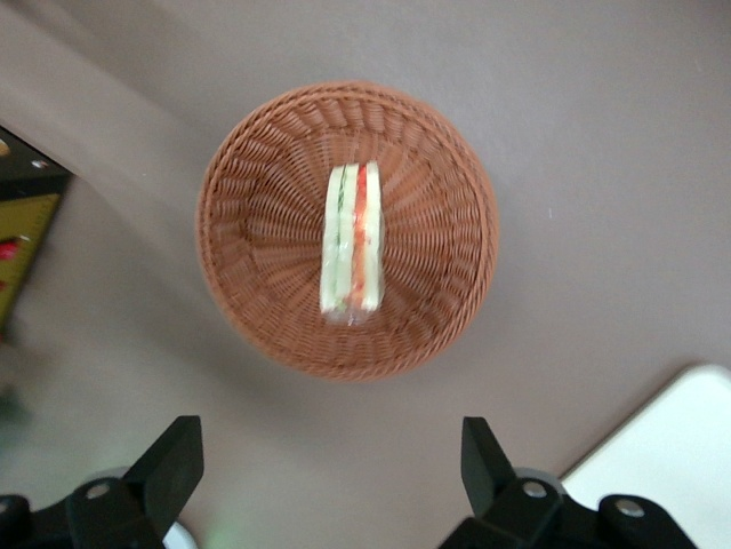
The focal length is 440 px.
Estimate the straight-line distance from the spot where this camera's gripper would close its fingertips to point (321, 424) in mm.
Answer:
418

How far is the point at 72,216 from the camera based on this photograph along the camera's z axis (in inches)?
19.57

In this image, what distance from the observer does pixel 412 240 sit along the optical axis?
18.29 inches

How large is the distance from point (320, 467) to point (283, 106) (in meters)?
0.44

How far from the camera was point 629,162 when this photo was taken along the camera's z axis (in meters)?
0.44

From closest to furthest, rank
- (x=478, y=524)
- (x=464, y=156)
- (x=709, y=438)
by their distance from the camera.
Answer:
(x=478, y=524)
(x=464, y=156)
(x=709, y=438)

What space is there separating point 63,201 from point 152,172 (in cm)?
11.3

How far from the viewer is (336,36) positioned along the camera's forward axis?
1.391 feet

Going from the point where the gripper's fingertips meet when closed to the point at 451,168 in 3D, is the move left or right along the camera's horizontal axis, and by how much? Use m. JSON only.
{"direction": "right", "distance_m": 0.090}

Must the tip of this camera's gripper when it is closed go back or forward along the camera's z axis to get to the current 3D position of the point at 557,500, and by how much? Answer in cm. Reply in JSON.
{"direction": "back", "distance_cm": 6.4}

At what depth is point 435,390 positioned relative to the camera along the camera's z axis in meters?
0.53

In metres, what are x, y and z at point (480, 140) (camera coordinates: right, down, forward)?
(0.112, -0.140, 0.443)

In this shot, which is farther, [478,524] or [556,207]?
[556,207]

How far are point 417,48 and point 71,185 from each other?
1.306 feet

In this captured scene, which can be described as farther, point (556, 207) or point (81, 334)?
point (81, 334)

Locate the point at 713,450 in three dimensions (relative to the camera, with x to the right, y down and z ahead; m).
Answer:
(0.412, 0.203, 0.528)

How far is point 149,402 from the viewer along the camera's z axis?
565 millimetres

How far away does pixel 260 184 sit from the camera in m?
0.46

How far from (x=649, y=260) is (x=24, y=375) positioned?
76.0 cm

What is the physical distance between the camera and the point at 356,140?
1.444 ft

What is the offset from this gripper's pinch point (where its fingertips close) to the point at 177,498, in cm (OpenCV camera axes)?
(-4.4, 1.2, -3.4)

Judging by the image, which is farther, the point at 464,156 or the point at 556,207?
the point at 556,207

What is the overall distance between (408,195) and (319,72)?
148 mm

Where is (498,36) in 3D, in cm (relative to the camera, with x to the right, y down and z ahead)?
(12.2, -23.0, 41.5)

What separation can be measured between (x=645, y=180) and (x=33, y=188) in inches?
23.95

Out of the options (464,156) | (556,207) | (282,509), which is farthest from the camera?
(282,509)

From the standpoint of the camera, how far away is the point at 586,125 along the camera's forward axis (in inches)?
17.02
